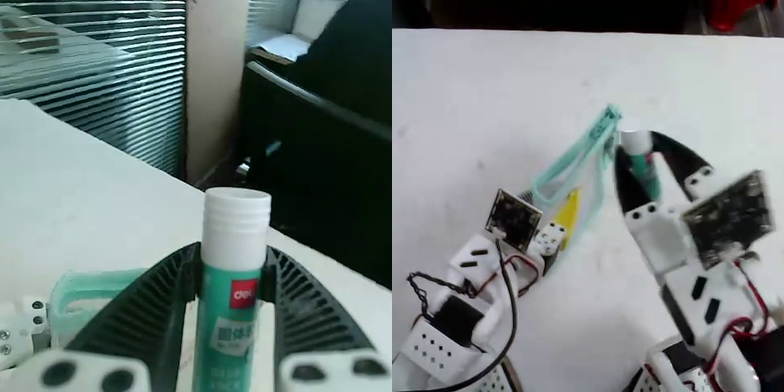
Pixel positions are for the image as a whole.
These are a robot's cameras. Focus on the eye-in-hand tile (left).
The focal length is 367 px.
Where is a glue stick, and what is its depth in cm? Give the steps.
Location: (234, 237)
Edges: (201, 289), (256, 293)
Span in the image = sqrt((256 - 201)^2 + (293 - 289)^2) = 55 px
Actual span ≈ 1.9 cm
Distance from the camera = focal length * actual span / span in the image = 367 * 1.9 / 55 = 12.7 cm
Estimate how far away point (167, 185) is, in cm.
63.3
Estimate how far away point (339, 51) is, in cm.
77.5
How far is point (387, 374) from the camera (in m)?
0.074
